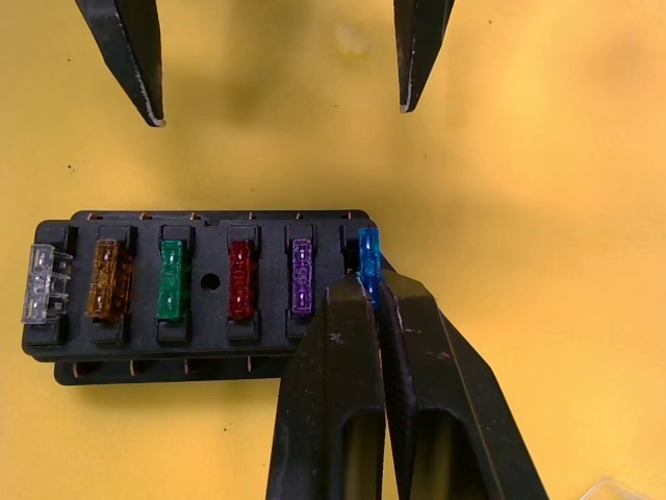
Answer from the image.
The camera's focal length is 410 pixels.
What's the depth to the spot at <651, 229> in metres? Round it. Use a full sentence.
In camera coordinates, the spot at <651, 229> has a depth of 0.15 m.
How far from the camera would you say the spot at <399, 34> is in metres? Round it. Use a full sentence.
The estimated depth of the spot at <399, 34> from the camera is 0.11 m.
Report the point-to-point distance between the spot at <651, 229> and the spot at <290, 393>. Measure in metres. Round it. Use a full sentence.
Taking depth into account, the spot at <651, 229> and the spot at <290, 393> are 0.15 m apart.
